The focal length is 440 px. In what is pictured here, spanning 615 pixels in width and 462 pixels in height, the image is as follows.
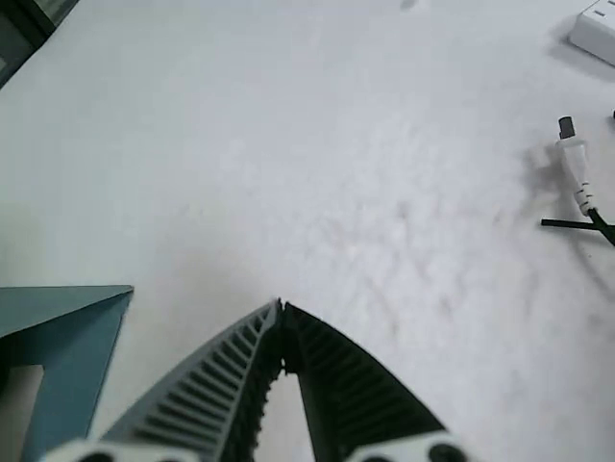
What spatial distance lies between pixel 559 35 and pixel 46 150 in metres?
0.331

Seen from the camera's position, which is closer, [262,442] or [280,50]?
[262,442]

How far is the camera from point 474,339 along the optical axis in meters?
0.188

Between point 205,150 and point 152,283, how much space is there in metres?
0.087

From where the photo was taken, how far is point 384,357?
192 millimetres

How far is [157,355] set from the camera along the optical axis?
0.212 metres

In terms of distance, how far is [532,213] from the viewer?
0.209m

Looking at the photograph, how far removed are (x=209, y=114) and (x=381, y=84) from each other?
0.110 metres

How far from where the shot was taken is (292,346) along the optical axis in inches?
4.59

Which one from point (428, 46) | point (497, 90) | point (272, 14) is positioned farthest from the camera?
point (272, 14)

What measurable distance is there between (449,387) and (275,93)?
0.643ft

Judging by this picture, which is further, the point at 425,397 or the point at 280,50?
the point at 280,50

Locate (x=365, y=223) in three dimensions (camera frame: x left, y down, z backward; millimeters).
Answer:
(-35, -1, -224)

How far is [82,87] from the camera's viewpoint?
32.2 centimetres

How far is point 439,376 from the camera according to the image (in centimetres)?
18.4

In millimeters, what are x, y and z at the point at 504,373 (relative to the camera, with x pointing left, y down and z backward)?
(-84, 60, -179)

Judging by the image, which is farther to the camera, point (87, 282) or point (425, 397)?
point (87, 282)

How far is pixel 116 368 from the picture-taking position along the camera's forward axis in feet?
0.699

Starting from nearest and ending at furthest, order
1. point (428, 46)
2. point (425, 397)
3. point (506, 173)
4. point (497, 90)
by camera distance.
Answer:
1. point (425, 397)
2. point (506, 173)
3. point (497, 90)
4. point (428, 46)

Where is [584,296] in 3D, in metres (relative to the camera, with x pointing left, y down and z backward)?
(-0.122, 0.030, -0.187)

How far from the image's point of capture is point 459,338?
0.189 meters

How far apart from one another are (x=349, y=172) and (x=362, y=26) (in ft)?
0.381

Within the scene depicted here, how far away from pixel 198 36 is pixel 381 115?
0.519 ft
